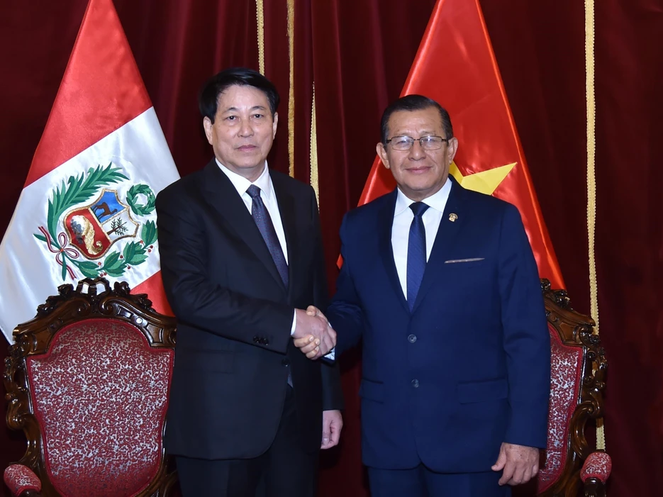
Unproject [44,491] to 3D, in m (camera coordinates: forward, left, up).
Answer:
(2.45, 0.95, -0.81)

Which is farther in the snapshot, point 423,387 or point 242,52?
point 242,52

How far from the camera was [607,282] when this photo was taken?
3.14 meters

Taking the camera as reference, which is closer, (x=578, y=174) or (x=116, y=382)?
(x=116, y=382)

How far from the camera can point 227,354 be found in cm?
201

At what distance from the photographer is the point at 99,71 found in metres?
2.91

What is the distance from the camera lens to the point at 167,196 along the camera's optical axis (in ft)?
6.92

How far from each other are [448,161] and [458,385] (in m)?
0.65

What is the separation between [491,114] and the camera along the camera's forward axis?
2947mm

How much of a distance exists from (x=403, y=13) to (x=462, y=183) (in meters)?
0.85

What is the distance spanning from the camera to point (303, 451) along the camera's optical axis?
2088 mm

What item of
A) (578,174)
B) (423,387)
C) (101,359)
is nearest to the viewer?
(423,387)

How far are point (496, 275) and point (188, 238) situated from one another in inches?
33.3

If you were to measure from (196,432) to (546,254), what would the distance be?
1.58 meters

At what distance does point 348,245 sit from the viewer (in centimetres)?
224

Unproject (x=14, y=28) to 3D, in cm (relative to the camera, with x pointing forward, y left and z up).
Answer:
(295, 126, 88)

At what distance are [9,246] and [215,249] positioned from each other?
114 cm

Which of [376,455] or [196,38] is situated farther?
[196,38]

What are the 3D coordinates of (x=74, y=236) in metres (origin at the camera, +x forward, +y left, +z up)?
(2.84, 0.99, 0.05)

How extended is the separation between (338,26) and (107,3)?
96 centimetres

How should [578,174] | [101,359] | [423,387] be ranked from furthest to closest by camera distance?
[578,174] > [101,359] > [423,387]

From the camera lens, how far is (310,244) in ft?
7.27

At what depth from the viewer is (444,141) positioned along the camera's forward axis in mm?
2152
